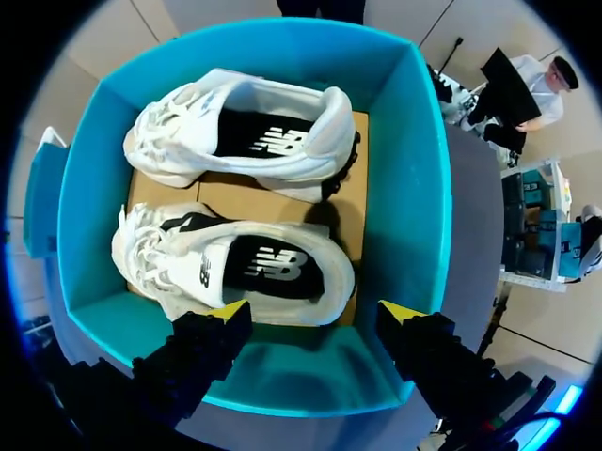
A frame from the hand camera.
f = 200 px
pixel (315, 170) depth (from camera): 5.7 in
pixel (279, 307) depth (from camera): 5.9 in
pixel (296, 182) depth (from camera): 7.3 in
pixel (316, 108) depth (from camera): 5.7 in
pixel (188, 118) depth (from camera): 4.2 in
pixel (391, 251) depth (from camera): 6.3 in
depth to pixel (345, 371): 5.4 in
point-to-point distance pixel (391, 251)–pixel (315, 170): 3.6 in
